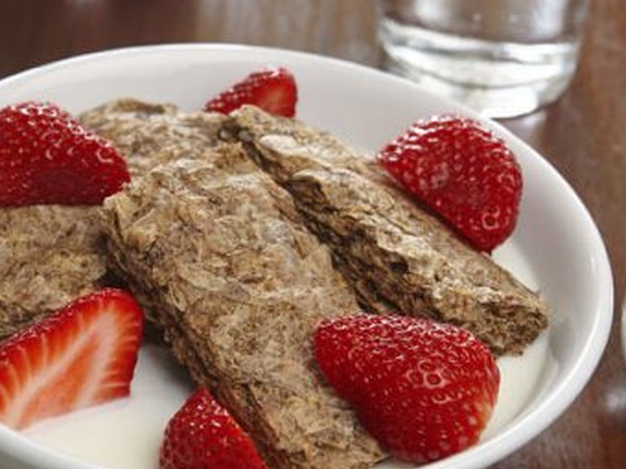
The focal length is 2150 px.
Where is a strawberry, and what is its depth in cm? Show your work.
Pixel: (411, 381)
Edges: (315, 331), (486, 420)
Size in pixels = sqrt((486 - 315)^2 + (420 - 331)^2) = 193 px
True size ≈ 3.9 cm
Distance from the camera = focal length * true size / size in pixels = 2150 * 3.9 / 193 = 43.4 cm
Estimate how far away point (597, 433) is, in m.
0.50
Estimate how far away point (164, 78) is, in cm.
55.5
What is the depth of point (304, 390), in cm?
44.4
